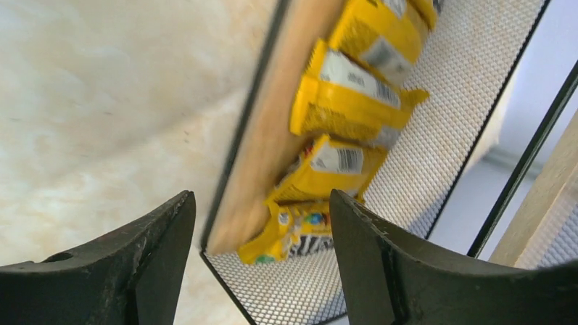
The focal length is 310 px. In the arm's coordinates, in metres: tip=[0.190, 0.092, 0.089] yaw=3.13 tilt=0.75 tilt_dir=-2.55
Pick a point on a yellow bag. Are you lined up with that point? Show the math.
Yellow bag: at (337, 165)
Spot straight below the gripper: (190, 140)
Gap right in the picture ≈ 0.096 m
Gap up in the picture ≈ -0.031 m
Picture right, in the arm's axes = (cos(yaw), sin(yaw)) = (cos(3.13), sin(3.13)) = (-1.000, 0.012)
Picture up, in the arm's axes = (-sin(yaw), cos(yaw)) = (-0.012, -1.000)
Move = gap right * picture right + gap up * picture up = 0.096 * (-1.000, 0.012) + (-0.031) * (-0.012, -1.000) = (-0.096, 0.032) m
Goal = tip + move = (0.190, 0.092) + (-0.096, 0.032) = (0.094, 0.124) m
Length of the move = sqrt((-0.096)^2 + 0.032^2) = 0.101 m
Lined up (within 0.02 m)? 0.101 >= 0.02, so no
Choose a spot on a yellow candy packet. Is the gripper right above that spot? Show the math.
Yellow candy packet: at (296, 233)
Spot straight below the gripper: (190, 140)
Gap right in the picture ≈ 0.061 m
Gap up in the picture ≈ -0.082 m
Picture right, in the arm's axes = (cos(yaw), sin(yaw)) = (cos(3.13), sin(3.13)) = (-1.000, 0.012)
Picture up, in the arm's axes = (-sin(yaw), cos(yaw)) = (-0.012, -1.000)
Move = gap right * picture right + gap up * picture up = 0.061 * (-1.000, 0.012) + (-0.082) * (-0.012, -1.000) = (-0.060, 0.083) m
Goal = tip + move = (0.190, 0.092) + (-0.060, 0.083) = (0.130, 0.175) m
Length of the move = sqrt((-0.060)^2 + 0.083^2) = 0.102 m
Lined up (within 0.02 m)? 0.102 >= 0.02, so no
